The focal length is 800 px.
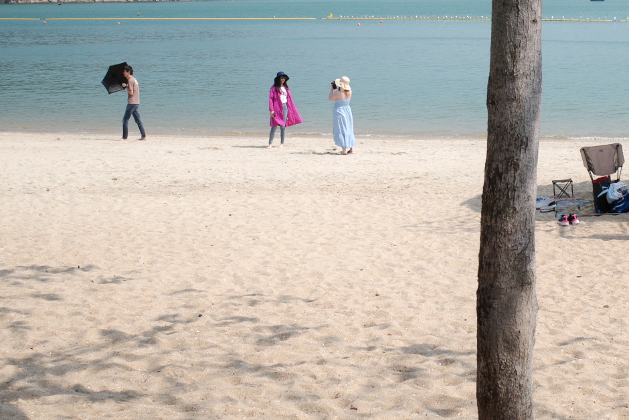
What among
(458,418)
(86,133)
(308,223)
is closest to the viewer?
(458,418)

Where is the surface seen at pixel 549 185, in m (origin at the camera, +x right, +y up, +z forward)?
(3.17, 0.31, 10.59)

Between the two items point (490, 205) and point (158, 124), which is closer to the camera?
point (490, 205)

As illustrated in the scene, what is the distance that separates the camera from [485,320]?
117 inches

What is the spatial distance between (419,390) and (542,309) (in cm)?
161

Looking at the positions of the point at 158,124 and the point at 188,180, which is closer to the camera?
the point at 188,180

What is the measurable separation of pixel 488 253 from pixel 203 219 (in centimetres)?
657

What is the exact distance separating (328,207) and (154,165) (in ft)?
15.4

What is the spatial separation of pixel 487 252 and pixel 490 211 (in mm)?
154

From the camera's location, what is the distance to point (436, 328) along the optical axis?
18.2 feet

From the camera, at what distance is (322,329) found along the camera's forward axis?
18.4ft

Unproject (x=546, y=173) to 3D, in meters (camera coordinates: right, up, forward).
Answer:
(3.47, 0.52, 11.70)

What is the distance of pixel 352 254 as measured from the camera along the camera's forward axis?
7548mm

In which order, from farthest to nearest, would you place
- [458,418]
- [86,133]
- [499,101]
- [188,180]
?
[86,133] > [188,180] > [458,418] > [499,101]

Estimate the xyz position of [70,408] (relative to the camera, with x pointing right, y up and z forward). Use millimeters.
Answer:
(-1206, -987, 4547)

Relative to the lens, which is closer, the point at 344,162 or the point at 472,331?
the point at 472,331

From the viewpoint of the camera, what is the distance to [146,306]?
6.25 metres

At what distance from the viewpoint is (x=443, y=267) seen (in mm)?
6978

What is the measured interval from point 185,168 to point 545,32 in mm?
64298

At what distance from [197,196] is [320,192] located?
1531 millimetres

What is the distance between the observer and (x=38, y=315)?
608 cm

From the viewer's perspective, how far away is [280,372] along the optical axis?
4.93 m

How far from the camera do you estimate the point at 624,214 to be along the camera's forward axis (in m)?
8.42
